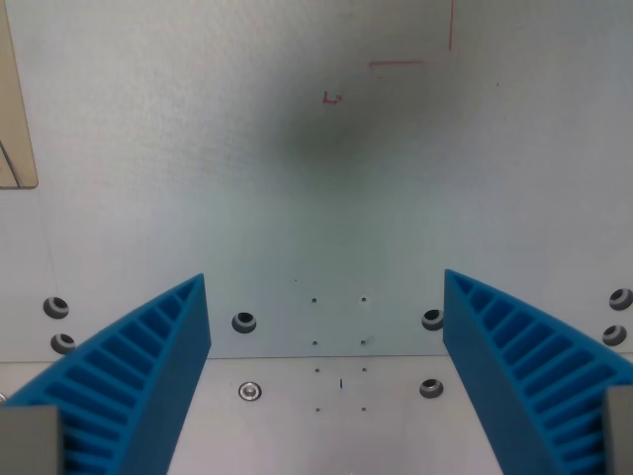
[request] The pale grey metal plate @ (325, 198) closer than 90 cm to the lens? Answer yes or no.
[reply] Yes
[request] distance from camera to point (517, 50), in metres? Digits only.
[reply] 0.373
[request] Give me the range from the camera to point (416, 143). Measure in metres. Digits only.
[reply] 0.395
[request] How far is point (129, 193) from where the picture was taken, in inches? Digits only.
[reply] 16.0
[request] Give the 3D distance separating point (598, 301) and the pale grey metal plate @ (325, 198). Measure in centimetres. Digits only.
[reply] 21.7
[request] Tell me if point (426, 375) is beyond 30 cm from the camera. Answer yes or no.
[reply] Yes
